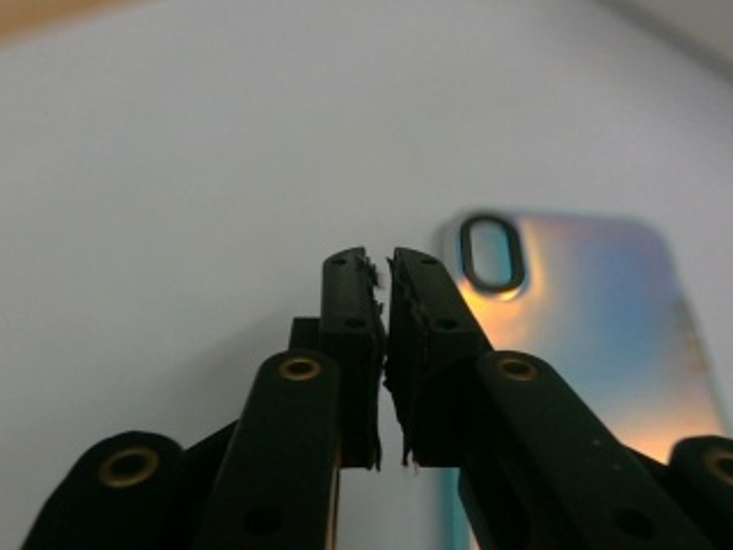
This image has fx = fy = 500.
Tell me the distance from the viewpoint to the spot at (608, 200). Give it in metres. The spot at (608, 200) sits about 0.201 m away.
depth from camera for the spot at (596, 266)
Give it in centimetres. Close to 18.4 cm.
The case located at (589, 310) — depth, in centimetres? Its depth is about 17.4 cm.
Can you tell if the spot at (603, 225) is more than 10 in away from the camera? Nope
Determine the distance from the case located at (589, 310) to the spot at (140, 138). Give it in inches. About 7.2 in, straight-line.
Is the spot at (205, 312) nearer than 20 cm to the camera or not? Yep
